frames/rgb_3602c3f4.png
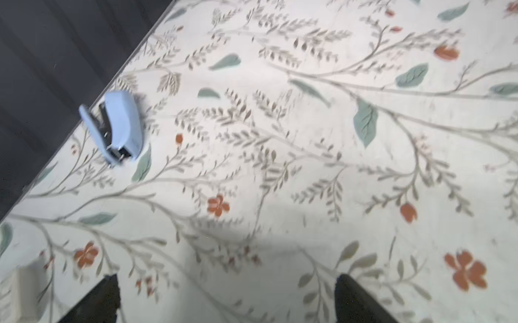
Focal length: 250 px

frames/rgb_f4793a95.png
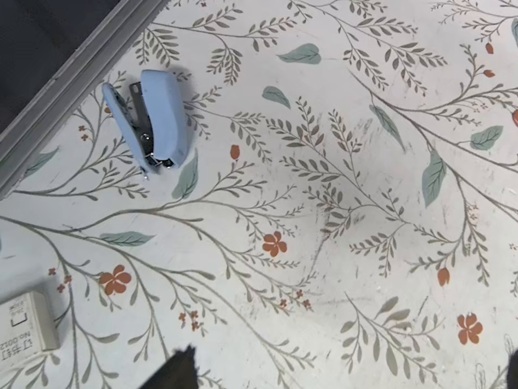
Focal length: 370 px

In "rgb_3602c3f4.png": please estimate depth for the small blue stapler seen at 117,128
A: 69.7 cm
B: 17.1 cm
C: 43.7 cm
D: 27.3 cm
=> B
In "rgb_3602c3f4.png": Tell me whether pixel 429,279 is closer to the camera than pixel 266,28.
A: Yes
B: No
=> A
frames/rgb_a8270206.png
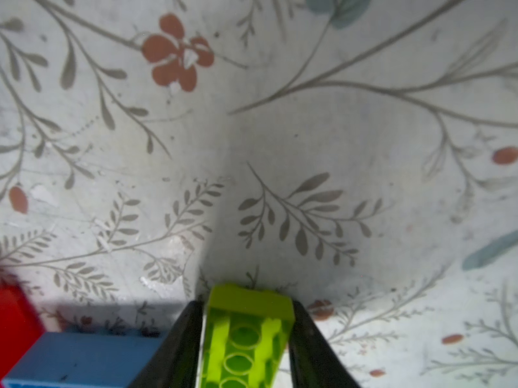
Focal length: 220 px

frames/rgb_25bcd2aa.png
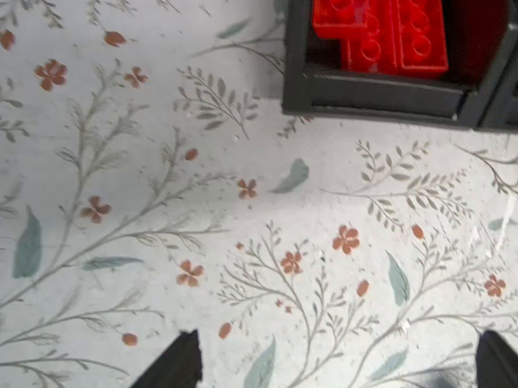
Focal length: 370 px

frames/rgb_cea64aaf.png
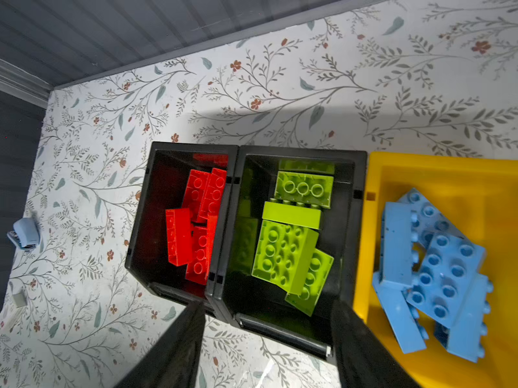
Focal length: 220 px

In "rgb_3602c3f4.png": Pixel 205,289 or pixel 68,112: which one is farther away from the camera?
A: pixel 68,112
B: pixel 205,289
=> A
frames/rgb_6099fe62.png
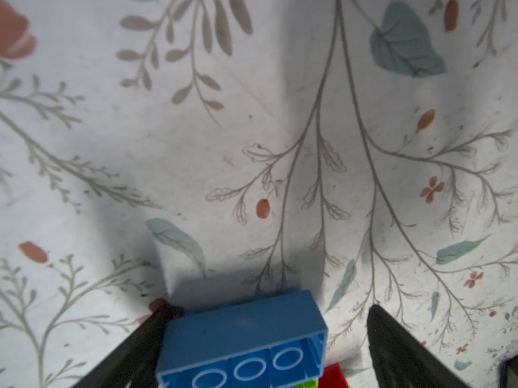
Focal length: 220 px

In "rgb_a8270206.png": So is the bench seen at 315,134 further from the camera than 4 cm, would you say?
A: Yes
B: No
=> A
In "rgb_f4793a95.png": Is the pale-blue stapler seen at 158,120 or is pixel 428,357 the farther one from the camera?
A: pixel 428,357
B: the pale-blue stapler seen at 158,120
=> B
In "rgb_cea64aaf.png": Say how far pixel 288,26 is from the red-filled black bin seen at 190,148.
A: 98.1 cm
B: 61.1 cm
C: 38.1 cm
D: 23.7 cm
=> D
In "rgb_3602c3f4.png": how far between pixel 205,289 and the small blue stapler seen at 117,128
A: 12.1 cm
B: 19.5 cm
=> A
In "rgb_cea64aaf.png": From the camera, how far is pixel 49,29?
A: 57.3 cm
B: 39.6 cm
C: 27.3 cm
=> B
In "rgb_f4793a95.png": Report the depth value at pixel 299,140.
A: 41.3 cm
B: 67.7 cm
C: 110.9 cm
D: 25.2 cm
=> D
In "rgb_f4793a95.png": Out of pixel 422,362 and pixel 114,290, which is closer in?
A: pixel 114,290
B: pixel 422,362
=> B
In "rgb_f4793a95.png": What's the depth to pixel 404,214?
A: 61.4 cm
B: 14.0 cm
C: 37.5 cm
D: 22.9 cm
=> D
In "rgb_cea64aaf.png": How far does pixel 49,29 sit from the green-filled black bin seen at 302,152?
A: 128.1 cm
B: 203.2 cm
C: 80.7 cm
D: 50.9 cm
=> D
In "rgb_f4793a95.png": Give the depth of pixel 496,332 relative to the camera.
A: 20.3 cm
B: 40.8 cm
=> A
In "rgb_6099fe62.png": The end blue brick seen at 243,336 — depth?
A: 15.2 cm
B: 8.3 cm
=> B
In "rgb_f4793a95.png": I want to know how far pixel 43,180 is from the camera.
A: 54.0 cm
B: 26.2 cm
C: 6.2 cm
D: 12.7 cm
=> B
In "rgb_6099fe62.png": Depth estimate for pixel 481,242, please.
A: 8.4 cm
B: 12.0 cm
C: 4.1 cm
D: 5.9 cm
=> B
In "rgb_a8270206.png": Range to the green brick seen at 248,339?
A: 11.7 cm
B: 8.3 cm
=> B
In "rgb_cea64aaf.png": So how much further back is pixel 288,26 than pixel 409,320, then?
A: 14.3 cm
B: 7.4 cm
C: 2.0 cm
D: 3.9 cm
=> A
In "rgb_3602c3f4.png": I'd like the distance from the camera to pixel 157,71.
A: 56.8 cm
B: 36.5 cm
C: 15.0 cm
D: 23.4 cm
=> D
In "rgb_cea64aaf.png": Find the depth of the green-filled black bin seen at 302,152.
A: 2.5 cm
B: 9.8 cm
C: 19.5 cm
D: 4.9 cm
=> C
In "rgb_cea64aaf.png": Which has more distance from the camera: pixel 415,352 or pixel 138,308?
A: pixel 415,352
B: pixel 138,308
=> B
